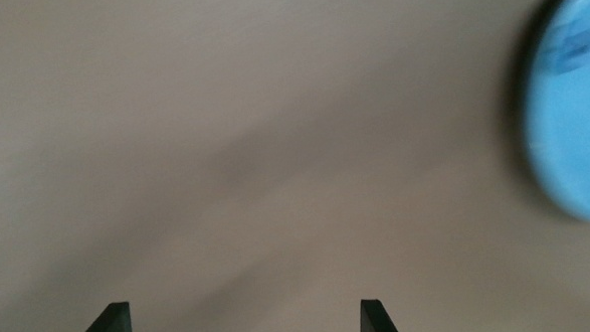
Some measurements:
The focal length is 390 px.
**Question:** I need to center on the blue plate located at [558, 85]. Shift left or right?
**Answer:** Right

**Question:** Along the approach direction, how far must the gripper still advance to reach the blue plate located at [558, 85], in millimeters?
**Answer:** Approx. 121 millimeters

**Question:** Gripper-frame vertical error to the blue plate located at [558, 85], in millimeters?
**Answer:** 104 millimeters up

